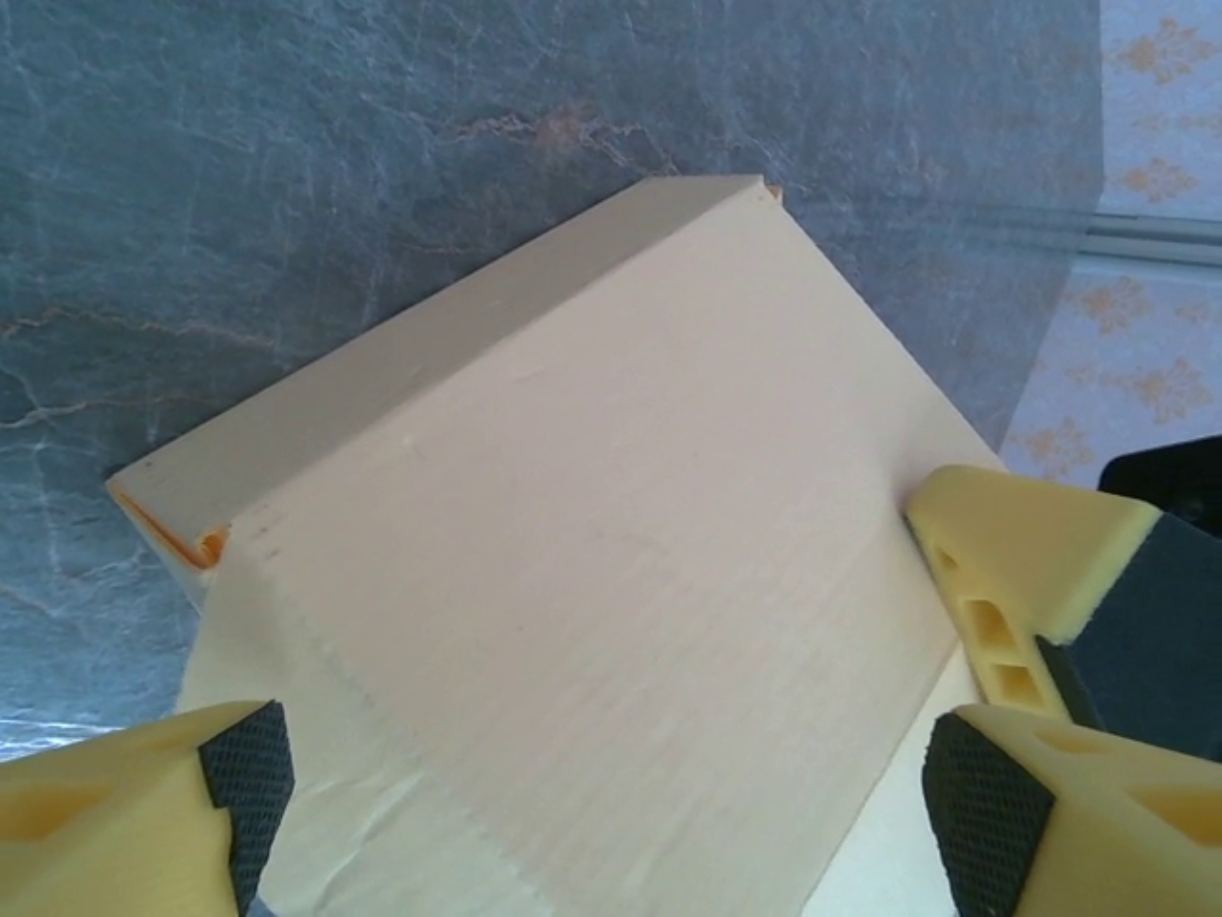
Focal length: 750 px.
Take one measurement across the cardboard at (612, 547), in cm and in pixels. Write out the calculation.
Real size ≈ 14.0 cm
Opposite edges: (159, 547), (913, 547)
Apparent size = 913 − 159 = 754 px
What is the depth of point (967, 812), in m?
0.09
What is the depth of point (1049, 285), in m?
0.59
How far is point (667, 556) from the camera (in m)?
0.13
